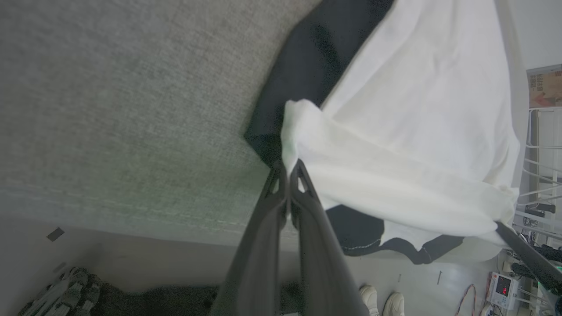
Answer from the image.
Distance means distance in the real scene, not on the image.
- distance the spot at pixel (95, 102) to the spot at pixel (254, 129): 69 mm
- extra depth of the spot at pixel (477, 187) over the spot at pixel (403, 52): 72 mm
- lens-to-spot at pixel (495, 209) distance: 255 mm
